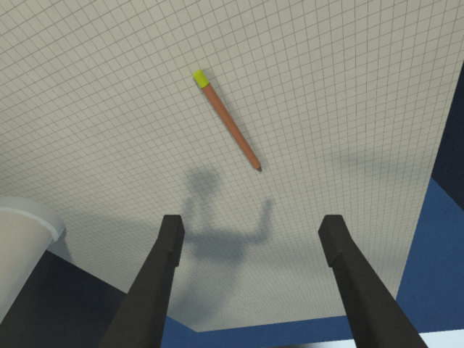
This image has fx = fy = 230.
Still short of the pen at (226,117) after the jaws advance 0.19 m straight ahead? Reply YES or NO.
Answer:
NO.
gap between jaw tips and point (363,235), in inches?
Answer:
Roughly 11.7 in.
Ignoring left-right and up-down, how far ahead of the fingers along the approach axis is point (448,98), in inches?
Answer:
Roughly 4.6 in.
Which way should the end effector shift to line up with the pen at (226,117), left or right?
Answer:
Left.
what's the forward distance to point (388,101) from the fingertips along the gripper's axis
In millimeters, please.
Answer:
Roughly 115 mm.
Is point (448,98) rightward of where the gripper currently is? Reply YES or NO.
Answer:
YES.
